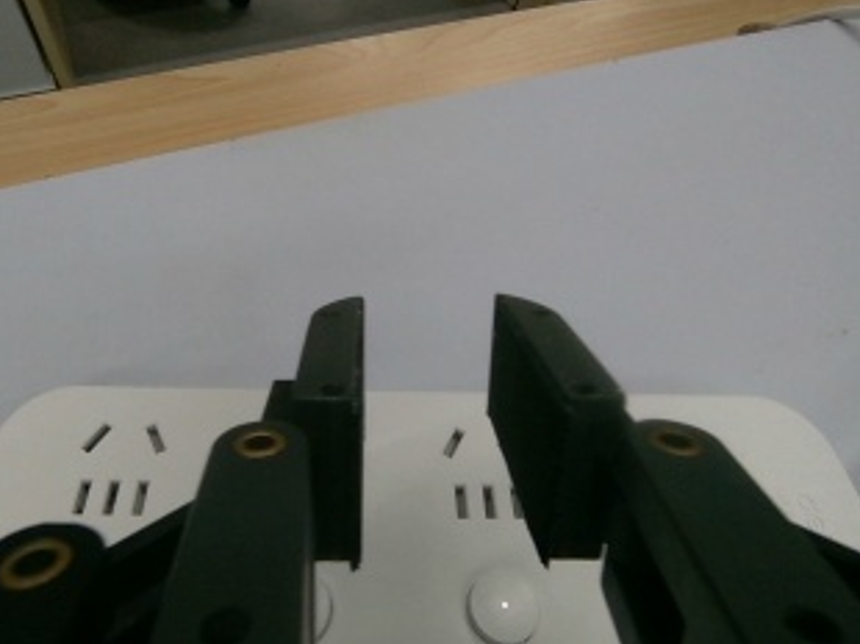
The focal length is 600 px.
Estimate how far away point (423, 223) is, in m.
0.234
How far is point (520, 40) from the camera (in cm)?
36.1
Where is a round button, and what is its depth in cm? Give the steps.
Position in the image: (503, 603)
Edge pixels: (467, 606), (539, 606)
Apparent size = 539 − 467 = 72 px
True size ≈ 1.5 cm
Distance = focal length × true size / apparent size = 600 × 1.5 / 72 = 12.5 cm
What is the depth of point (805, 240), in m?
0.236
